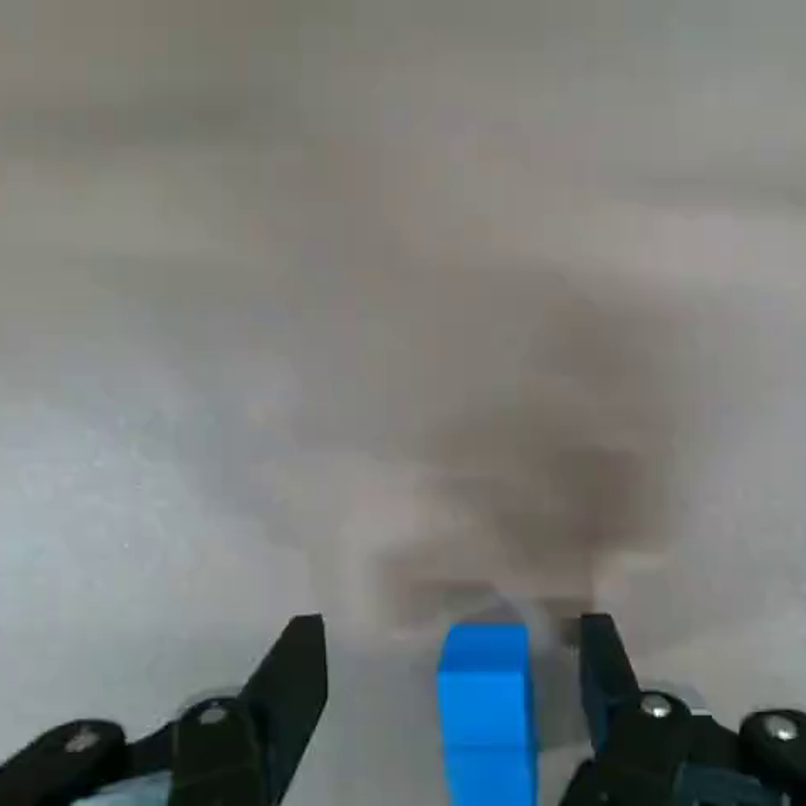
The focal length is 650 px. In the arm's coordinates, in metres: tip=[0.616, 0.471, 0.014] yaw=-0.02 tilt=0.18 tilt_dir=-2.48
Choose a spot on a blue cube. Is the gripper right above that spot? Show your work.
Blue cube: pixel (486, 696)
Spot straight below the gripper: (456, 633)
Gap right in the picture: about 0.010 m
Gap up in the picture: about -0.003 m
Picture right, in the arm's axes = (cos(yaw), sin(yaw)) = (cos(-0.02), sin(-0.02)) = (1.000, -0.020)
Picture up, in the arm's axes = (-sin(yaw), cos(yaw)) = (0.020, 1.000)
Move = gap right * picture right + gap up * picture up = 0.010 * (1.000, -0.020) + (-0.003) * (0.020, 1.000) = (0.010, -0.003) m
Goal = tip + move = (0.616, 0.471) + (0.010, -0.003) = (0.626, 0.468) m
Length of the move = sqrt(0.010^2 + (-0.003)^2) = 0.010 m
Lined up (within 0.02 m)? 0.010 < 0.02, so yes
